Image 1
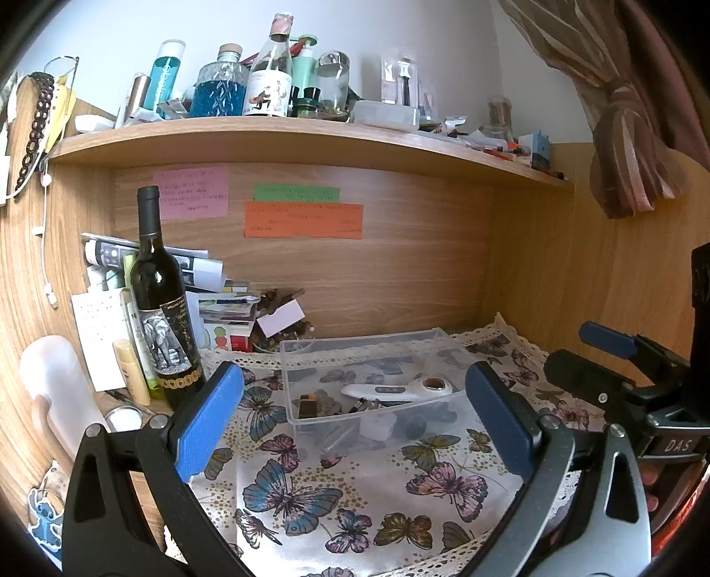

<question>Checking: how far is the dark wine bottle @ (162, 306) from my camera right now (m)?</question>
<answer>0.242 metres</answer>
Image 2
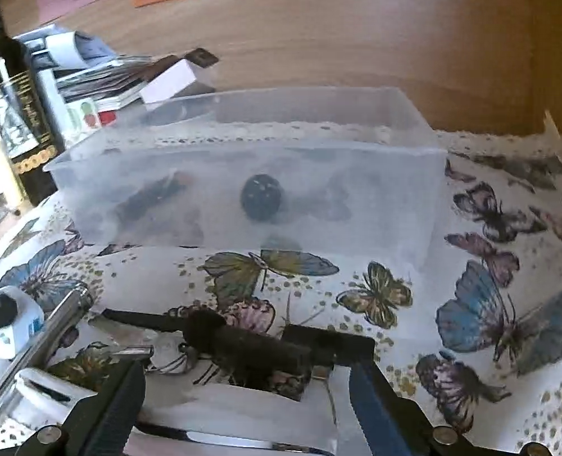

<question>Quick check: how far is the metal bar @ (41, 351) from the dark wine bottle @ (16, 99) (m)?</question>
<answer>0.290 metres</answer>
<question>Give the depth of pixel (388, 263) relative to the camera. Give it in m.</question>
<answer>0.198 metres</answer>
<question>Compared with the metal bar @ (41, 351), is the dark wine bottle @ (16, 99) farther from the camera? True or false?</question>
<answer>true</answer>
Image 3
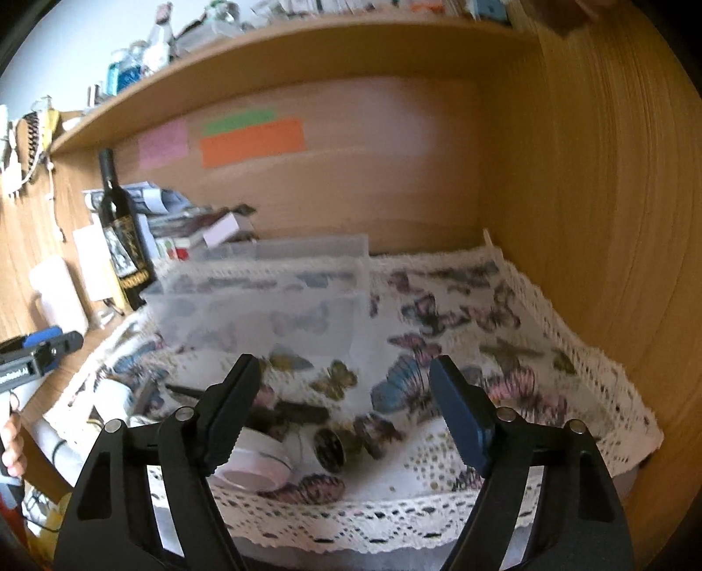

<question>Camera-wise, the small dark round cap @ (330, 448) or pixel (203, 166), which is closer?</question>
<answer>the small dark round cap @ (330, 448)</answer>
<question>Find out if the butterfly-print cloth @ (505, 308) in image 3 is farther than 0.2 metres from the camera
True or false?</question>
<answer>true</answer>
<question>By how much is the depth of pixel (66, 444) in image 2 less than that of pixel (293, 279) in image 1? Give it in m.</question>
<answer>0.418 metres</answer>
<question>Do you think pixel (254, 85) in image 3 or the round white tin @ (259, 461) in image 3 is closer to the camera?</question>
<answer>the round white tin @ (259, 461) in image 3</answer>
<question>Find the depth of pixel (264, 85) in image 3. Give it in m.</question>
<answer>0.339 metres</answer>
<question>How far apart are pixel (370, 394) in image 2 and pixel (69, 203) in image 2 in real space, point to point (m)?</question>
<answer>0.235 metres</answer>
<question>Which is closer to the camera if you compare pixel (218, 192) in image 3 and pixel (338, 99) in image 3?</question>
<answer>pixel (338, 99) in image 3</answer>
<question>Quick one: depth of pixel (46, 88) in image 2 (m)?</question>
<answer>0.316 metres</answer>
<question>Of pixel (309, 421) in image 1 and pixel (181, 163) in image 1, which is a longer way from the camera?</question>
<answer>pixel (181, 163) in image 1</answer>
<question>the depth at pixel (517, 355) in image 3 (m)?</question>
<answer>0.209 metres</answer>
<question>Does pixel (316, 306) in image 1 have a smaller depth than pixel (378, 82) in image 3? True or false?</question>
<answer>false</answer>
